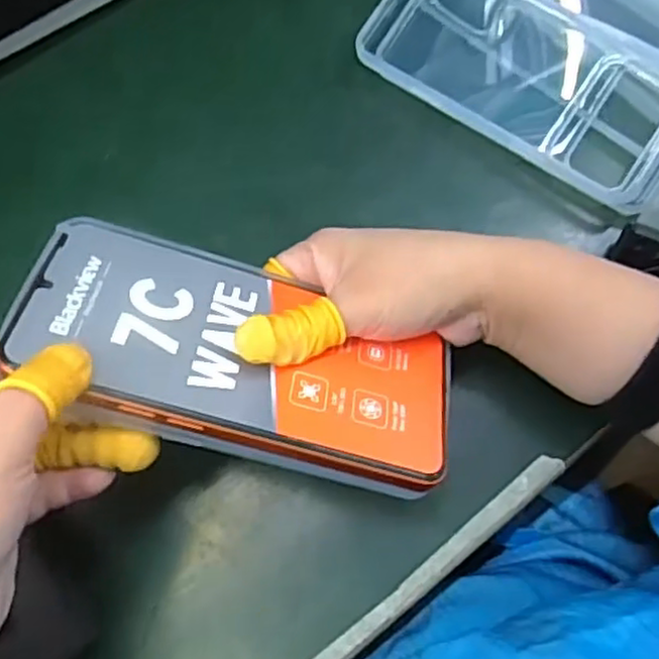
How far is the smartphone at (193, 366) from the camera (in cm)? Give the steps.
Edge pixels: (12, 301), (447, 431)
Actual size parallel to the image plane ~ 17.3 cm
Size in pixels = sqrt((447 - 12)**2 + (431 - 301)**2) = 454 px
Focal length ~ 710 px
Distance from the camera = focal length * actual size / size in pixels = 710 * 17.3 / 454 = 27.1 cm
